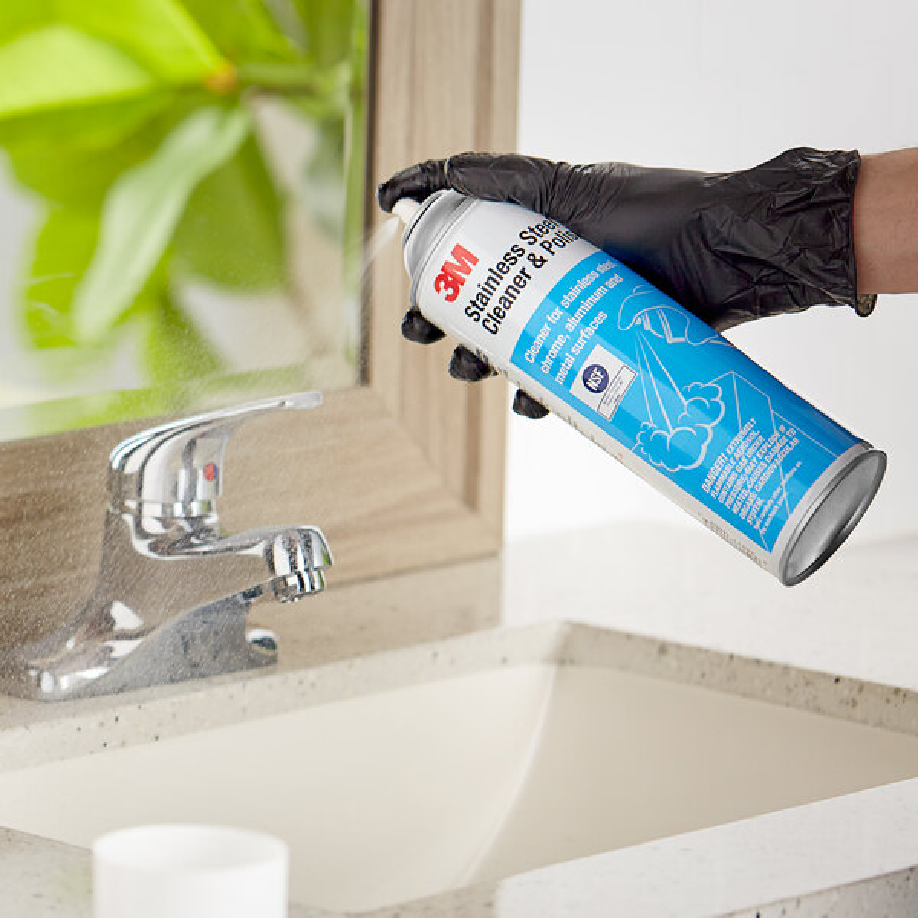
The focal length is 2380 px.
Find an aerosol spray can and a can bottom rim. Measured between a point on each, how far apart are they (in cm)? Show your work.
Aerosol spray can: pixel (643, 380), depth ≈ 99.6 cm
Can bottom rim: pixel (833, 516), depth ≈ 100.2 cm
Offset across the image ≈ 9.8 cm
Depth offset = 100.2 − 99.6 = 0.6 cm
Total distance = √(offset across the image² + depth offset²) = √(9.8² + 0.6²) = 9.8 cm
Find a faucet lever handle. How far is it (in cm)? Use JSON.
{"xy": [184, 459], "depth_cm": 109.9}
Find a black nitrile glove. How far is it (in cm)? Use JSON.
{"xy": [681, 225], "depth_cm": 106.3}
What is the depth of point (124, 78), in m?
1.178
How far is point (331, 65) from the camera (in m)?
1.273
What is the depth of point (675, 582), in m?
1.377
